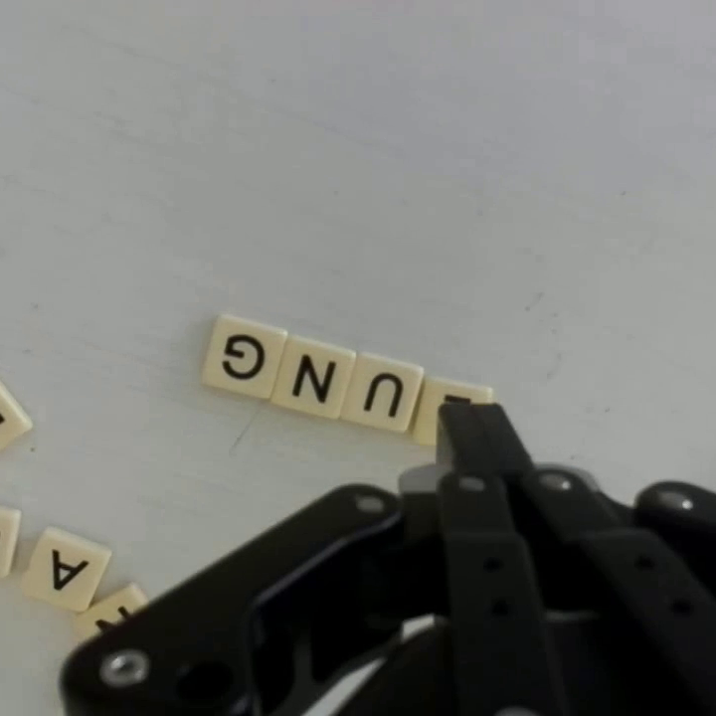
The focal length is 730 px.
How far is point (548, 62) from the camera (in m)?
0.186
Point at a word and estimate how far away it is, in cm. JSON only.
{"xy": [328, 381], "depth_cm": 19.3}
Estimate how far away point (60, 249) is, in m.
0.182
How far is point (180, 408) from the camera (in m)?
0.193
